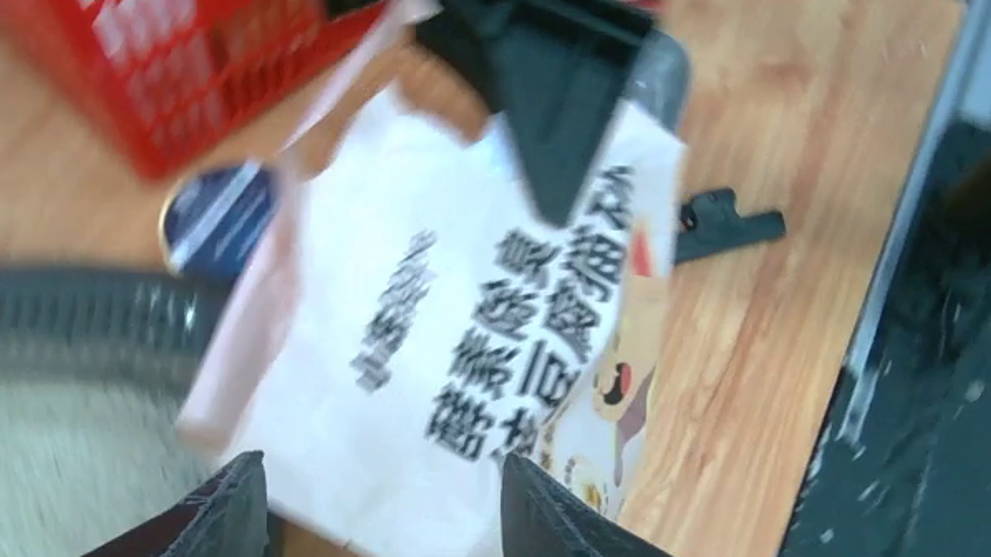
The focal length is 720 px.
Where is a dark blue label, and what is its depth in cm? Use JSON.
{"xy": [217, 214], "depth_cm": 45.6}
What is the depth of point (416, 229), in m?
0.276
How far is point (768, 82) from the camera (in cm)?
57.1
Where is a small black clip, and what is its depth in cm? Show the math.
Pixel: (720, 231)
Edges: (718, 190), (732, 248)
Size in the image = √((732 - 718)² + (248 - 190)²) = 60 px
True size ≈ 4.3 cm
Distance from the camera = focal length · true size / size in the image = 720 · 4.3 / 60 = 51.6 cm
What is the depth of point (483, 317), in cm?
27.6
